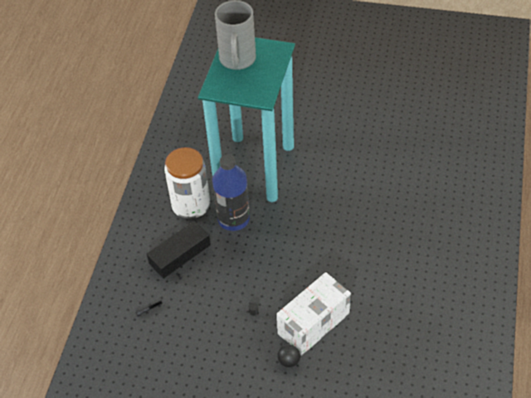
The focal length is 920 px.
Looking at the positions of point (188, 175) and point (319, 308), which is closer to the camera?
point (319, 308)

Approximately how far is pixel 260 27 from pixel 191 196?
2.026 ft

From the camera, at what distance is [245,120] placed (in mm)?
2110

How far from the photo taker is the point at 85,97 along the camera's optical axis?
10.607 ft

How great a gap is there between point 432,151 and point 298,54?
434 millimetres

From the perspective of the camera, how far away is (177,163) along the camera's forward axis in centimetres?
184.7

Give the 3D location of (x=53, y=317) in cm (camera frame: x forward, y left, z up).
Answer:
(268.1, 61.9, -34.8)

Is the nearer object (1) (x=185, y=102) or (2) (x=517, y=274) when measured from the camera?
(2) (x=517, y=274)

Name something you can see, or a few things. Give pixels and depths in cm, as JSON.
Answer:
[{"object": "block", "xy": [178, 249], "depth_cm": 184.8}, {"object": "mug", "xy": [236, 36], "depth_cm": 170.9}]

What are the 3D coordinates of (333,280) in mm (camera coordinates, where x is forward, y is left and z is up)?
(1744, -128, -155)

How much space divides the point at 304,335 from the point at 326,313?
6.0 cm

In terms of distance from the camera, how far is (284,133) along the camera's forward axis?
200.7 centimetres

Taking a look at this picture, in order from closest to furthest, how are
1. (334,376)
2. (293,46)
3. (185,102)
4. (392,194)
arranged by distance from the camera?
1. (334,376)
2. (293,46)
3. (392,194)
4. (185,102)

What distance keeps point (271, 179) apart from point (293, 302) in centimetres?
30.1

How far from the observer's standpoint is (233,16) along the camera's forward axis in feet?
5.820

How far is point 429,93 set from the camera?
214.2 centimetres

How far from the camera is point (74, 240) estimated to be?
2.850 meters

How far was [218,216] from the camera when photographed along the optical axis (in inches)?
75.11
